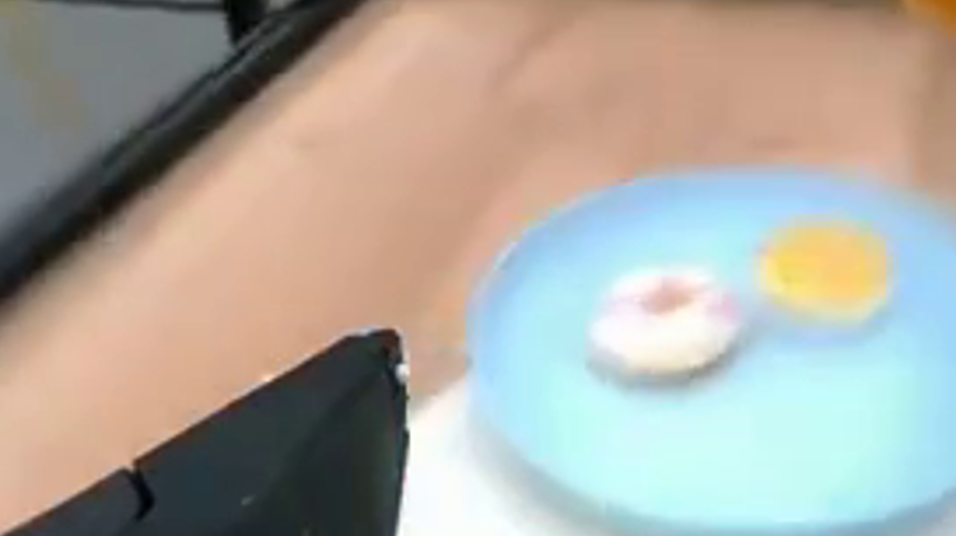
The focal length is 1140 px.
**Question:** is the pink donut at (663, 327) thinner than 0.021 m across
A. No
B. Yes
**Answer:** A. No

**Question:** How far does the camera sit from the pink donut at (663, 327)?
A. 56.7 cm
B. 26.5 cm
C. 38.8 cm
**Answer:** C. 38.8 cm

